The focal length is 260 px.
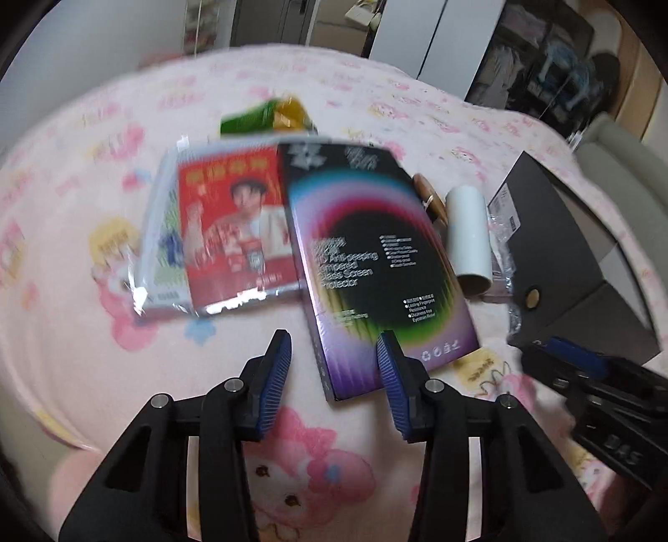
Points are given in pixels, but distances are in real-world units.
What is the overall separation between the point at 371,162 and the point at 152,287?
0.594 feet

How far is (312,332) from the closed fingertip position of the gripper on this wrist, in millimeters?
17

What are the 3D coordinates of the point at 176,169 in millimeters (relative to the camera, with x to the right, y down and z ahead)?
(-147, -97, 197)

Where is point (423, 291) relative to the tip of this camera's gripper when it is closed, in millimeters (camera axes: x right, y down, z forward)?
(55, -23, 15)

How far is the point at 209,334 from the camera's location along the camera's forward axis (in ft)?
0.414

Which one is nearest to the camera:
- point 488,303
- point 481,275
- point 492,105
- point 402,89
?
point 481,275

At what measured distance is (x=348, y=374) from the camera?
11.5cm

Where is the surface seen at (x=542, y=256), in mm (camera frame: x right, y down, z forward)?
(199, -15, 182)

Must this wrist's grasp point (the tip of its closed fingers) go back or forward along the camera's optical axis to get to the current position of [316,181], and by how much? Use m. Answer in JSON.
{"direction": "forward", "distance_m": 0.035}

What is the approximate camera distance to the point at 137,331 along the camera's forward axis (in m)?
0.111

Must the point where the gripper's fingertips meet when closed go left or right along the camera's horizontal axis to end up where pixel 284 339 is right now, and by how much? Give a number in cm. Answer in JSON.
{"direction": "left", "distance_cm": 2.2}

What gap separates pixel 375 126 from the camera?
0.376 metres

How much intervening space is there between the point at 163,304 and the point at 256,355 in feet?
0.209

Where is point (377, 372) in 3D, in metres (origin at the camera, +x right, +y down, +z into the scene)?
(0.023, 0.050, 0.119)

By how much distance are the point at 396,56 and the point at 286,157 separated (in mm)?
1941

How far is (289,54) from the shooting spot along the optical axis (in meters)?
0.717

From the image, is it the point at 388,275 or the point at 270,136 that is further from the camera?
the point at 270,136

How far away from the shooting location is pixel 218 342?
0.125 meters

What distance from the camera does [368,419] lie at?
12.1 cm

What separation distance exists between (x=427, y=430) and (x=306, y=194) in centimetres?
14.3

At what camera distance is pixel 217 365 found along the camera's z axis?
0.118 meters

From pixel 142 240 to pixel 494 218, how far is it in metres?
0.383

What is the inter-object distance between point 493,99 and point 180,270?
7.221ft

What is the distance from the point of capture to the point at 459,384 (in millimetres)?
143

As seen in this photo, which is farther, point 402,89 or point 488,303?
point 402,89

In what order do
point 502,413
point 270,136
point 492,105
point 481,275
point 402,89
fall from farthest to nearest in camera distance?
point 492,105
point 402,89
point 270,136
point 481,275
point 502,413

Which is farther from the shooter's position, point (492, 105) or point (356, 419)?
point (492, 105)
